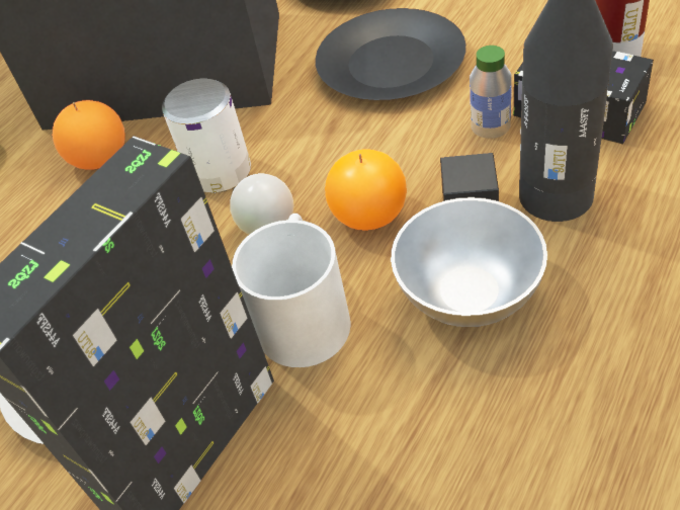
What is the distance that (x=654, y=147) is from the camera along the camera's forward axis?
0.89 meters

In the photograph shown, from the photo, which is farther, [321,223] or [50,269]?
[321,223]

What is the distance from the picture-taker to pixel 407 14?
108.8 cm

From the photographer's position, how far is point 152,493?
647 millimetres

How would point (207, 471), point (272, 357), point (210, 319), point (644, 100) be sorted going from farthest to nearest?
point (644, 100) → point (272, 357) → point (207, 471) → point (210, 319)

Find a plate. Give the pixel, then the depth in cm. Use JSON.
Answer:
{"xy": [391, 54], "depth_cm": 105.7}

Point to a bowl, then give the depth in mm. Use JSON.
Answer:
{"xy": [469, 261], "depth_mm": 815}

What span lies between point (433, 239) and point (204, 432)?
0.952 ft

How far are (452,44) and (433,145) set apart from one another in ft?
0.57

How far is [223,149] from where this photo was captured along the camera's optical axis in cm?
89.2

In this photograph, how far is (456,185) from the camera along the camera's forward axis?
81.7 centimetres

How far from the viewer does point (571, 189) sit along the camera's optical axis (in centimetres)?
80.5

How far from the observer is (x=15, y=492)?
724mm

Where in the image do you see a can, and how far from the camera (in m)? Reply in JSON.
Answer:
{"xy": [207, 133], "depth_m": 0.869}

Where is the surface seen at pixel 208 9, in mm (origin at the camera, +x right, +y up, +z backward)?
(-147, 275, -928)

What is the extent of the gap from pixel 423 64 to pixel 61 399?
67.0 cm

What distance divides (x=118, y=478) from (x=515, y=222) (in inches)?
16.64

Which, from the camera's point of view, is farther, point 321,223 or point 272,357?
point 321,223

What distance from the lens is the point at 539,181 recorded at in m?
0.81

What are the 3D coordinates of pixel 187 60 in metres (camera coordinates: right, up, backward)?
(-0.180, 0.231, -0.980)
